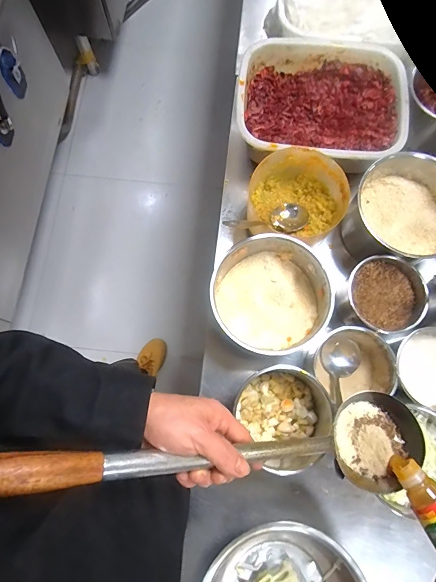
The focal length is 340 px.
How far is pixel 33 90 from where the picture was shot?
112.8 cm

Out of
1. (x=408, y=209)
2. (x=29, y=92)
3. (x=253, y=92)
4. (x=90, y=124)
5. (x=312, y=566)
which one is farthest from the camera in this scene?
(x=90, y=124)

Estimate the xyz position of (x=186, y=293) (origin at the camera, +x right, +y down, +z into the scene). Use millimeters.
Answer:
(-152, 12, 1651)

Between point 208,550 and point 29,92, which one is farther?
point 29,92

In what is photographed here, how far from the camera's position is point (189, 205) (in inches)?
62.90

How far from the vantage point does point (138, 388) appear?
30.8 cm

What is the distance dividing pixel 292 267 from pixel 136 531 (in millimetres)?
463

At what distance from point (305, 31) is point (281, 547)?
0.984 m

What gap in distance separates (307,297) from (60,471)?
47.9 centimetres

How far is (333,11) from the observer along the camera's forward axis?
71.4 centimetres

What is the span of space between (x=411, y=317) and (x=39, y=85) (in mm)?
1305

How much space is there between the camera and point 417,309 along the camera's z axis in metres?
0.588

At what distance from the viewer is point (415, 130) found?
2.316ft

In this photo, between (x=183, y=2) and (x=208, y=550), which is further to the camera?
(x=183, y=2)

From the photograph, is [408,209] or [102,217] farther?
[102,217]

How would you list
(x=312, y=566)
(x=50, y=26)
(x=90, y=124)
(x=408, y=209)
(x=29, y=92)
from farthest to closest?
(x=90, y=124) → (x=50, y=26) → (x=29, y=92) → (x=408, y=209) → (x=312, y=566)

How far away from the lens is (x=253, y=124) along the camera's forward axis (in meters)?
0.689

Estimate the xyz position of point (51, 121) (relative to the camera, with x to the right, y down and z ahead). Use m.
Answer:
(-0.612, -0.623, 1.253)

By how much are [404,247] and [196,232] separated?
1094 millimetres

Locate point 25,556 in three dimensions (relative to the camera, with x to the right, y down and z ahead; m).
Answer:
(-0.125, 0.172, 0.221)

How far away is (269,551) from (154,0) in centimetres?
224.5

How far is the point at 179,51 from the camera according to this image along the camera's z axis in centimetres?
164.6

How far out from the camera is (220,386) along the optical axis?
62.9 cm
